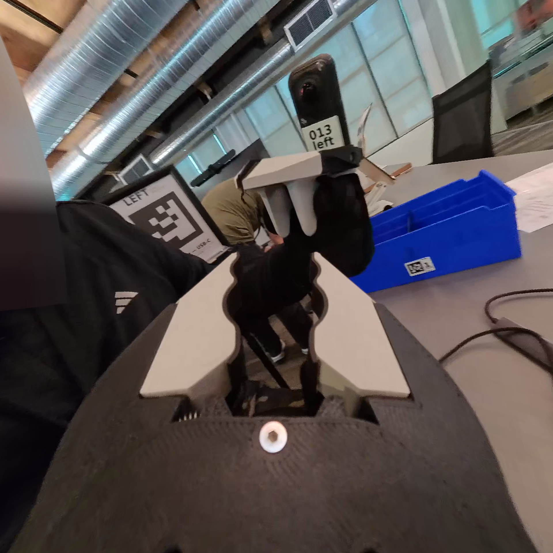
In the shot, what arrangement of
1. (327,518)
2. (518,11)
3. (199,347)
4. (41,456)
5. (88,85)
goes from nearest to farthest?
(327,518) < (199,347) < (41,456) < (88,85) < (518,11)

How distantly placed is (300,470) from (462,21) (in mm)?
5877

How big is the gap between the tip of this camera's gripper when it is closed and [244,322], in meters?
0.28

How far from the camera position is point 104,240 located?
30.7cm

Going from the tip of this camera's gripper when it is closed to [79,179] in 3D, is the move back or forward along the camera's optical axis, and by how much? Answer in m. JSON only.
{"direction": "forward", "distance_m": 3.284}

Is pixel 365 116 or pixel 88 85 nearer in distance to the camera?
pixel 365 116

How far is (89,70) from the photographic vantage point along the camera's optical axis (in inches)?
84.66

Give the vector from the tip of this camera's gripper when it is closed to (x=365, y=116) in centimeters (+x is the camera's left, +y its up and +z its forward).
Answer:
(-75.7, 135.0, 182.6)

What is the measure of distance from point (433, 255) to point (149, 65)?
3.67 metres

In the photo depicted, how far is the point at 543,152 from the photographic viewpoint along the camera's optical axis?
0.66 metres

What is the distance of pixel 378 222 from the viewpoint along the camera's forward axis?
0.60m

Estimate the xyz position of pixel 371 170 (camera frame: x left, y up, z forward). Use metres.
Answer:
(-0.428, 0.476, 1.044)

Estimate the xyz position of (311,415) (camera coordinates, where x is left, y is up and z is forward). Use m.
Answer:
(-0.052, -0.205, 0.343)

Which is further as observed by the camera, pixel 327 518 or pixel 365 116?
pixel 365 116

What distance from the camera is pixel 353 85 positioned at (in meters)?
4.20

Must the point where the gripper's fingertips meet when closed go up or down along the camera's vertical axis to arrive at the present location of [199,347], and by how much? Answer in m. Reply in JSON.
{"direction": "down", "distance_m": 0.037}

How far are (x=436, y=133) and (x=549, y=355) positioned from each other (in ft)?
5.83

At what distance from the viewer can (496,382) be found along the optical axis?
231 mm

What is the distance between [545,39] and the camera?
125.52 inches

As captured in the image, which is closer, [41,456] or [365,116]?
[41,456]

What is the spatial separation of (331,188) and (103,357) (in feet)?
0.92

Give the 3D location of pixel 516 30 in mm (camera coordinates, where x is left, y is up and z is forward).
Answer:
(-3472, 3555, 3351)

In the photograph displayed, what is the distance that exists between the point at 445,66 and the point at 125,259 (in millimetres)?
5728

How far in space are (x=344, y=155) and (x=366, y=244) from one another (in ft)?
0.29

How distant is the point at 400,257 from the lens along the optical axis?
0.42 metres

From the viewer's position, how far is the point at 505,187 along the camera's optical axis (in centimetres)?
34.8

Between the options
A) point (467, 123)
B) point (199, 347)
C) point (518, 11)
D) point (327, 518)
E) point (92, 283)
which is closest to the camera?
point (327, 518)
